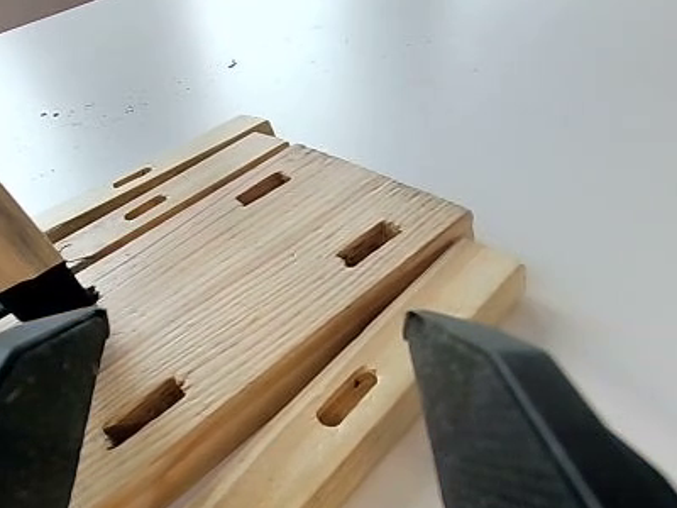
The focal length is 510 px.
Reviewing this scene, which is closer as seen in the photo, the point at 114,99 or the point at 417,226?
the point at 417,226

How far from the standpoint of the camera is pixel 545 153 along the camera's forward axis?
0.331 meters

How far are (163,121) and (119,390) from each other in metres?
0.309

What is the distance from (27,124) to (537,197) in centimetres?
45.8

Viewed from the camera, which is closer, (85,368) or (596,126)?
(85,368)

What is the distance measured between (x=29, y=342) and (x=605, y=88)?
396 millimetres

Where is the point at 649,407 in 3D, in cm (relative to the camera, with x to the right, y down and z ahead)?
(11.3, 5.7, 20.1)

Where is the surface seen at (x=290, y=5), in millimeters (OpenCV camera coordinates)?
(-58, -286, 619)

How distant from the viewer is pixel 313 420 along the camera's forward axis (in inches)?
7.08

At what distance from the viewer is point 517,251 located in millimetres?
271

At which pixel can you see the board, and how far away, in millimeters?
[232,256], 254 millimeters

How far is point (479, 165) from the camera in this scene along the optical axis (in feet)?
1.085

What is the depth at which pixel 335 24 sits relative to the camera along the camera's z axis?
0.548 m

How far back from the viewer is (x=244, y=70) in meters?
0.497

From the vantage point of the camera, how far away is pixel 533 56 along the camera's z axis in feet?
1.401

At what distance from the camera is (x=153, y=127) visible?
435 millimetres

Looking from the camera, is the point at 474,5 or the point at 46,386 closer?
the point at 46,386

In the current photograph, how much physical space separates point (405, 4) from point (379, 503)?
0.517 meters
